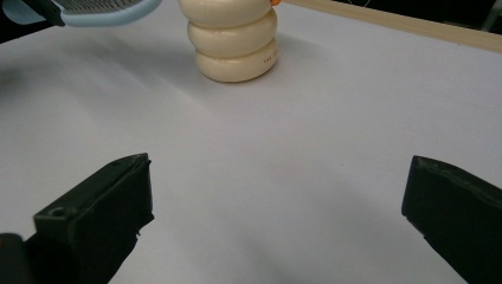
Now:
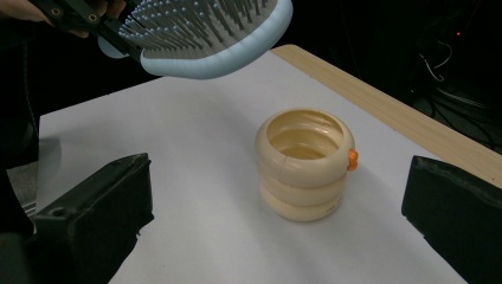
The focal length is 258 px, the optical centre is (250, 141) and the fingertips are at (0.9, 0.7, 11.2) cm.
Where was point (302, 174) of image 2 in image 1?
[228, 7]
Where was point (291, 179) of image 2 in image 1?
[220, 18]
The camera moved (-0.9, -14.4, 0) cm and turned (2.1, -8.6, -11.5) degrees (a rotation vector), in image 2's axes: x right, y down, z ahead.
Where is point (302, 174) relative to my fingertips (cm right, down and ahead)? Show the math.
Same point in image 1: (228, 7)
Lens distortion: small
Corrected for the turn = (228, 7) rotated by (-2.1, 8.6, 11.5) degrees = (293, 20)
Parallax in y = 20 - 174 = -154 px
Pixels from centre = 20 - 141 = -121 px
Depth = (focal length * move down - pixels from centre * move ahead) / parallax = (258 * (-14.4) - (-121) * 0) / (-154) = (-3715.2 - 0) / (-154) = -3715.2 / (-154) = 24.1 cm
Right of the camera = (x - centre x) * depth / focal length = (302 - 250) * 24.1 / 258 = 4.9 cm
Down from the camera = (y - centre y) * depth / focal length = (174 - 141) * 24.1 / 258 = 3.1 cm
From the fingertips = (right, down, depth) - fingertips = (4.9, 3.1, 24.1) - (0.9, 0.7, 11.2) = (4.0, 2.4, 12.9) cm
Would closing now pinch that exact spot? no
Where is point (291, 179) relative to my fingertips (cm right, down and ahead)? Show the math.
Same point in image 1: (220, 18)
Lens distortion: small
Corrected for the turn = (220, 18) rotated by (-2.1, 8.6, 11.5) degrees = (283, 30)
Parallax in y = 30 - 179 = -149 px
Pixels from centre = 30 - 141 = -111 px
Depth = (focal length * move down - pixels from centre * move ahead) / parallax = (258 * (-14.4) - (-111) * 0) / (-149) = (-3715.2 - 0) / (-149) = -3715.2 / (-149) = 24.9 cm
Right of the camera = (x - centre x) * depth / focal length = (291 - 250) * 24.9 / 258 = 4.0 cm
Down from the camera = (y - centre y) * depth / focal length = (179 - 141) * 24.9 / 258 = 3.7 cm
From the fingertips = (right, down, depth) - fingertips = (4.0, 3.7, 24.9) - (0.9, 0.7, 11.2) = (3.1, 3.0, 13.7) cm
Would closing now pinch that exact spot? no
